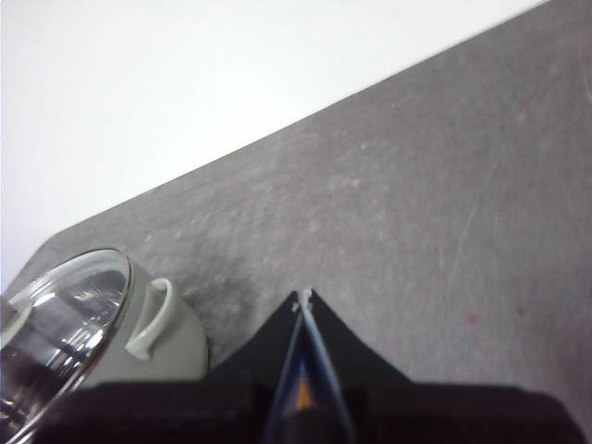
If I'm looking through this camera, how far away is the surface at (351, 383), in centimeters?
7.7 cm
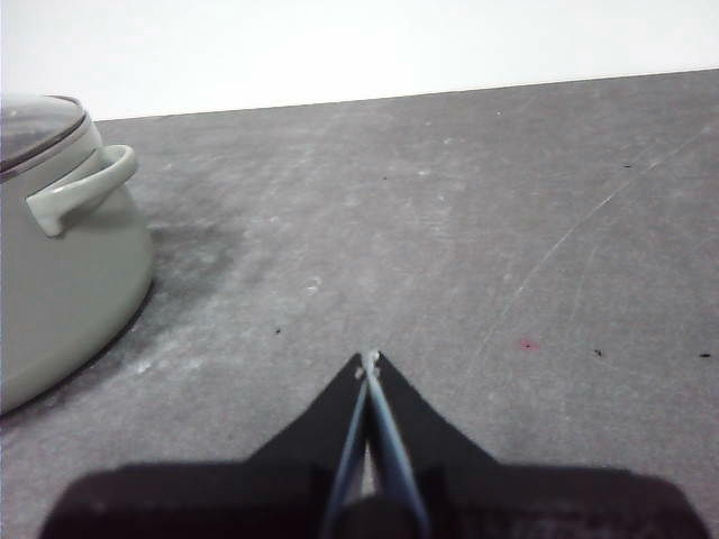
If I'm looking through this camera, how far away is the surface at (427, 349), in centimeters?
30.4 cm
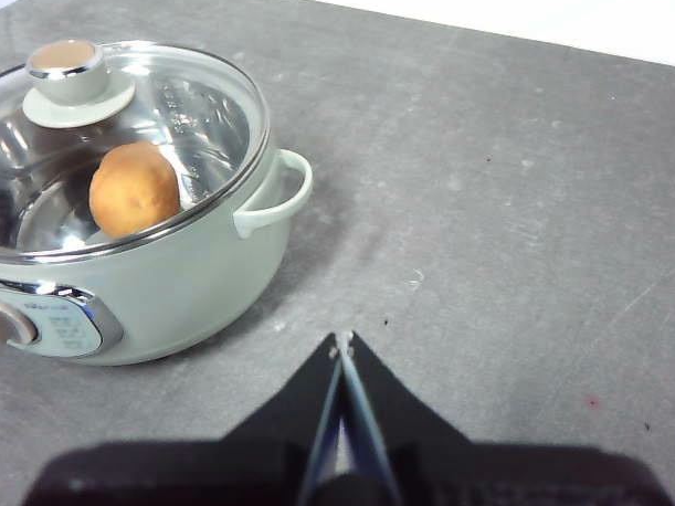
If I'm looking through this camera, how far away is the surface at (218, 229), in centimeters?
31.5 cm
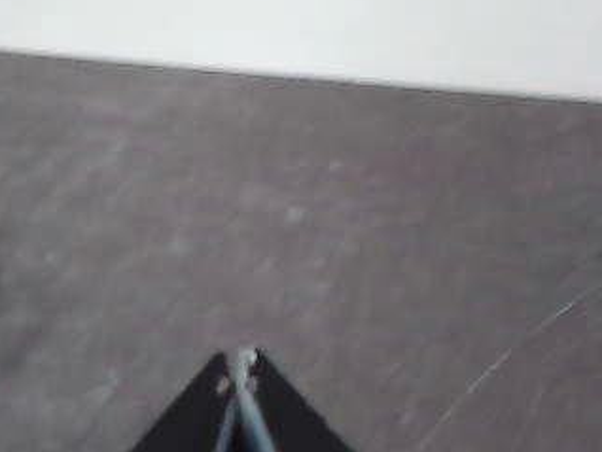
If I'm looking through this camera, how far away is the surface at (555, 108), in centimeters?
75.6 cm
